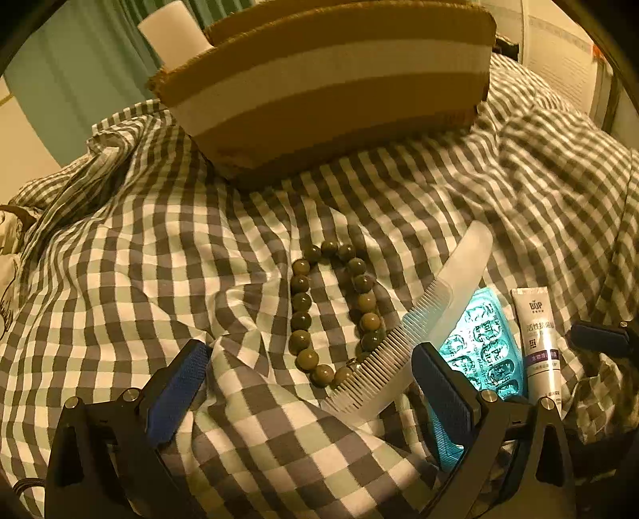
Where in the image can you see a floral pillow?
[8, 256]

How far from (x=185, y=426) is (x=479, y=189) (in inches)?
9.35

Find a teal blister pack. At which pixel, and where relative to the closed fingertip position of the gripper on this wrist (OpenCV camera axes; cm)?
(483,347), offset (10.1, 0.9, -1.8)

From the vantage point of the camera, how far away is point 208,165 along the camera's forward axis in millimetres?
209

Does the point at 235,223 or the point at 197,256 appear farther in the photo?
the point at 235,223

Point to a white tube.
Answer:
(538, 339)

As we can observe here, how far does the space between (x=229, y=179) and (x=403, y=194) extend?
0.479 ft

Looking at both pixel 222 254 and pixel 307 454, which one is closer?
pixel 307 454

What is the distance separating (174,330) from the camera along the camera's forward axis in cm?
10.5

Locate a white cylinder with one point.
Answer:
[175,35]

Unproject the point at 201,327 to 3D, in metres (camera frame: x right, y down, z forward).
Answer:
(-0.055, 0.028, 0.115)

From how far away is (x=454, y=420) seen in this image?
0.210 ft

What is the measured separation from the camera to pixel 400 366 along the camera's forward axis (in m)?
0.112

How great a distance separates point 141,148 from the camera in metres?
0.217

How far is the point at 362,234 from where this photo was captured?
6.29 inches

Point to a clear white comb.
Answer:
[418, 316]

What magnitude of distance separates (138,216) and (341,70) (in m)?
0.166

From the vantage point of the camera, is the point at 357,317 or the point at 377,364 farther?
the point at 357,317

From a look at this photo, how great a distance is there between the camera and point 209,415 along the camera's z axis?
0.081 meters

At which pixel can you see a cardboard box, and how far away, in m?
(332, 92), 0.136 m

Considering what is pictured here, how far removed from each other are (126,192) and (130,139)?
0.102 meters

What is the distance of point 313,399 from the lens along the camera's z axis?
0.115m

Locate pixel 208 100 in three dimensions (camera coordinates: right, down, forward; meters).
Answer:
(-0.064, -0.109, 0.117)
